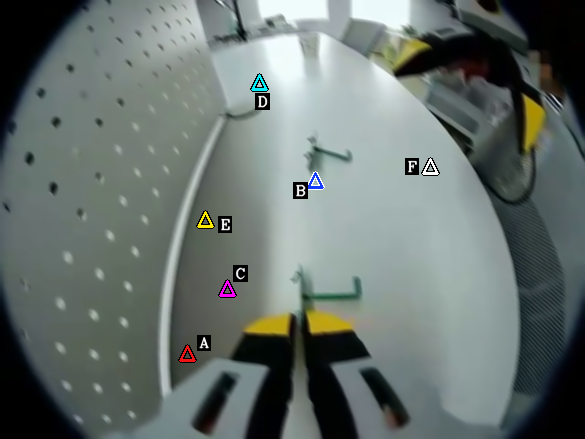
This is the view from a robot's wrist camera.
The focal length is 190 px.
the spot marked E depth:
168 mm
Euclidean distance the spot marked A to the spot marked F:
301 mm
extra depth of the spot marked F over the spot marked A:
67 mm
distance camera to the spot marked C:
136 mm
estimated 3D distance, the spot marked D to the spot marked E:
351 mm
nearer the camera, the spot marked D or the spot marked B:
the spot marked B
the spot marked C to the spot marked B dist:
123 mm
